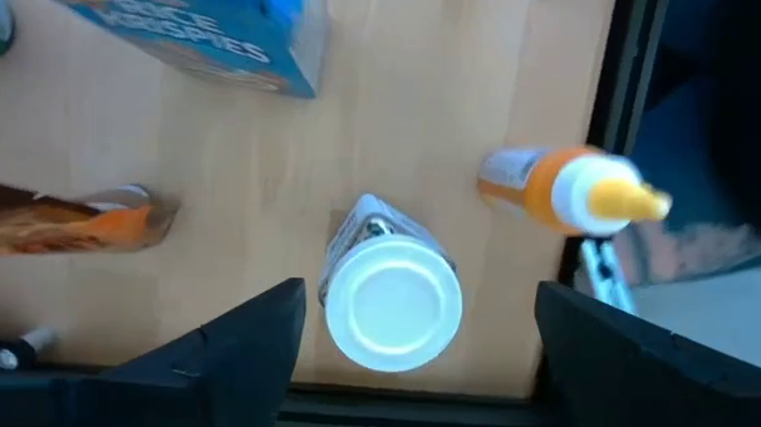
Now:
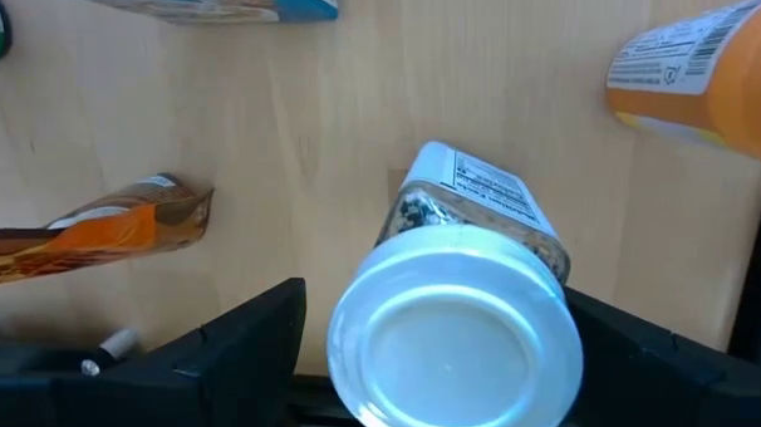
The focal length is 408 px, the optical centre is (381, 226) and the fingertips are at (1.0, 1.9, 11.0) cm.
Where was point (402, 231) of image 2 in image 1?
[368, 238]
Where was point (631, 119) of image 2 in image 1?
[489, 198]
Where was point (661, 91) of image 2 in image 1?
[505, 185]
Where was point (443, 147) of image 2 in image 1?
[377, 198]
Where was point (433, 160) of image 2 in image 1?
[376, 203]
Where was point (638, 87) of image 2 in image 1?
[495, 181]
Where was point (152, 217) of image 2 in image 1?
[143, 218]
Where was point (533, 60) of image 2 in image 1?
[436, 153]
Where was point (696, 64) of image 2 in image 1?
[522, 175]
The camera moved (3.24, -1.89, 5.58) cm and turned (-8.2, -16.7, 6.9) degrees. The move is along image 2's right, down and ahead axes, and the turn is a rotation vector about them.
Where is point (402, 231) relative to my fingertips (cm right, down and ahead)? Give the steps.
Same point in image 1: (368, 238)
Lens distortion: small
With the camera's turn undone = (368, 238) rotated by (8.2, 16.7, -6.9) degrees = (488, 173)
Disparity in x = 488 − 402 = 86 px
Pixels from centre = 488 − 381 = 107 px
Depth = (focal length × move right − pixels from centre × move ahead) ÷ disparity = (408 × 3.24 − 107 × 5.58) ÷ 86 = (1321.92 − 597.06) ÷ 86 = 724.86 ÷ 86 = 8.4 cm
Right of the camera = (x − centre x) × depth ÷ focal length = (402 − 381) × 8.4 ÷ 408 = 0.4 cm
Down from the camera = (y − centre y) × depth ÷ focal length = (231 − 226) × 8.4 ÷ 408 = 0.1 cm
From the fingertips = (right, down, depth) − fingertips = (0.4, 0.1, 8.4) − (1.0, 1.9, 11.0) = (-0.6, -1.8, -2.6) cm
Is that point where the fingertips would close? no
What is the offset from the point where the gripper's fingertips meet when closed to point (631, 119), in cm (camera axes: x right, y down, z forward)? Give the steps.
Same point in image 1: (489, 198)
Lens distortion: small, but the parallax is too slight for a reliable depth
Depth by eye ≈ 13.7 cm
Right of the camera = (x − centre x) × depth ÷ focal length = (631 − 381) × 13.7 ÷ 408 = 8.4 cm
Down from the camera = (y − centre y) × depth ÷ focal length = (119 − 226) × 13.7 ÷ 408 = -3.6 cm
From the fingertips = (right, down, depth) − fingertips = (8.4, -3.6, 13.7) − (1.0, 1.9, 11.0) = (7.4, -5.5, 2.7) cm
Is that point where the fingertips would close? no
